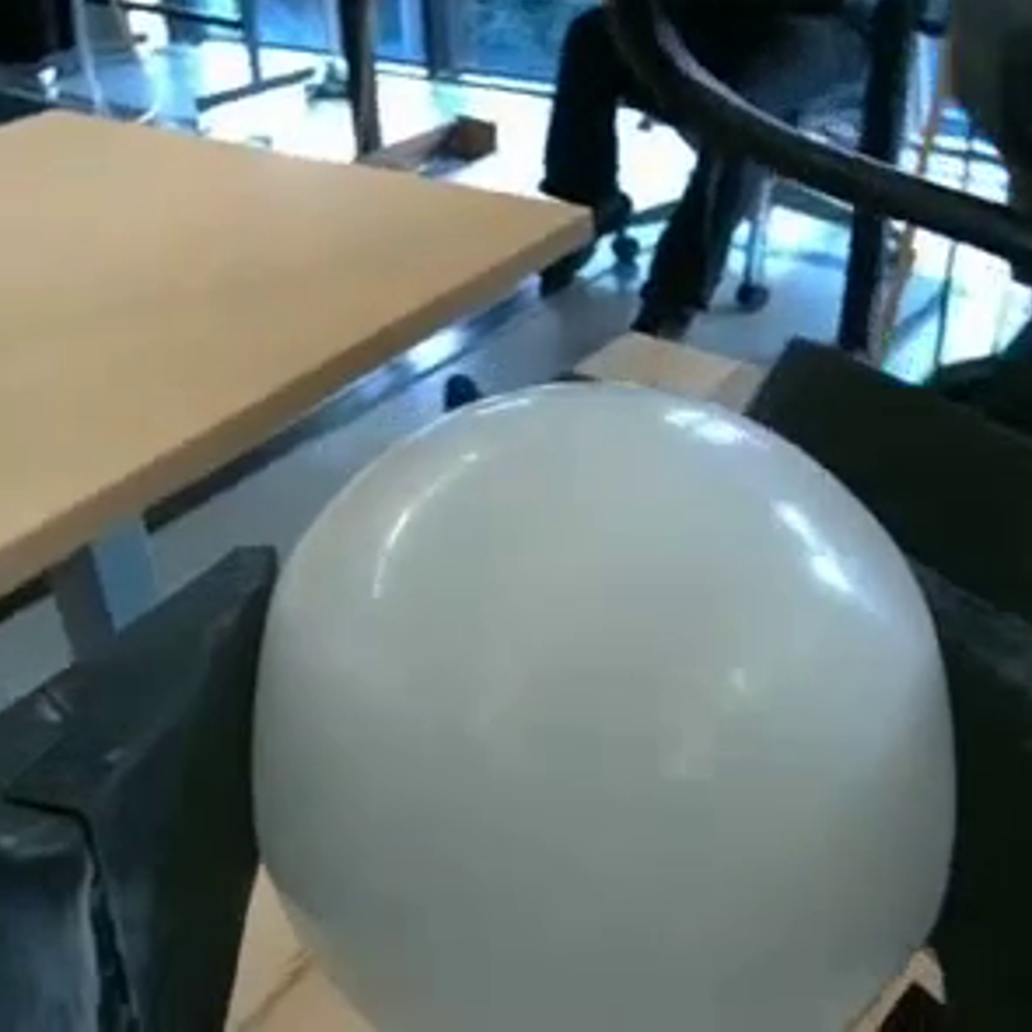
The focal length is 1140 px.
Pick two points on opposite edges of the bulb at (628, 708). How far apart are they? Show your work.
Physical span ~ 5.1 cm
Endpoints: (260, 708), (946, 708)
Span in pixels = 946 - 260 = 686 px
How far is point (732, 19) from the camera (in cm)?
210.1
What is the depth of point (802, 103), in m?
2.131
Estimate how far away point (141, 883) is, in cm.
7.0
